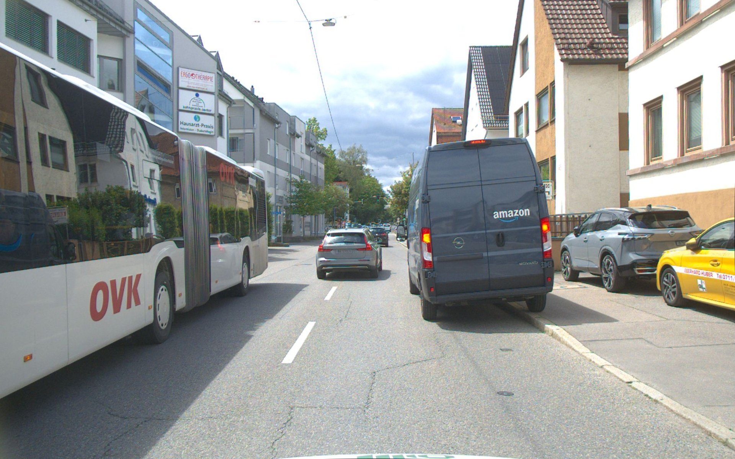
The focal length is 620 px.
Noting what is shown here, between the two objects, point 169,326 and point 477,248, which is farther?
point 477,248

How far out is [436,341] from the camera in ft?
27.1

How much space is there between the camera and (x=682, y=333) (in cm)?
797

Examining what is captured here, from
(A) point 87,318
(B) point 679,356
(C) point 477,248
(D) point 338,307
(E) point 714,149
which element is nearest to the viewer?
(A) point 87,318

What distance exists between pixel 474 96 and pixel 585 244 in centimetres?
3141

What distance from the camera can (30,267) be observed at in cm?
466

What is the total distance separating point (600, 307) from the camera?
10.1m

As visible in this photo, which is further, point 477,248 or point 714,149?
point 714,149

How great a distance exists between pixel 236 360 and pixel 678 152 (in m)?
12.1

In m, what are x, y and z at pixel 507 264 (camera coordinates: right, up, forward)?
(2.04, -0.56, 9.42)

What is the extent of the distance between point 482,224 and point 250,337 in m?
3.78

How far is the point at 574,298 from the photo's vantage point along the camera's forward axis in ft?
37.3

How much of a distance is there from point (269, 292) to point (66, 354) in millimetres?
9462

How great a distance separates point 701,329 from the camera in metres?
8.07

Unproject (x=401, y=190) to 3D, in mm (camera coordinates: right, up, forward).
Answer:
(3526, 4318, 78635)

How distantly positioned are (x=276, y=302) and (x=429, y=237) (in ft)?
13.2

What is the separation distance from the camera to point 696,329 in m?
8.08

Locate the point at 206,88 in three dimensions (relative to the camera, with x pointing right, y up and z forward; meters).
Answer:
(-8.76, 6.88, 32.38)

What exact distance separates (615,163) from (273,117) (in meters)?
38.8

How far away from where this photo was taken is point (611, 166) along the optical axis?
75.9ft

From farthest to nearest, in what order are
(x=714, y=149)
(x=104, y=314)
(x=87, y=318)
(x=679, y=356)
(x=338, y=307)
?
1. (x=714, y=149)
2. (x=338, y=307)
3. (x=679, y=356)
4. (x=104, y=314)
5. (x=87, y=318)

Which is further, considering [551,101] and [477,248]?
[551,101]

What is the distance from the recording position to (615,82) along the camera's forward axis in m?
23.1
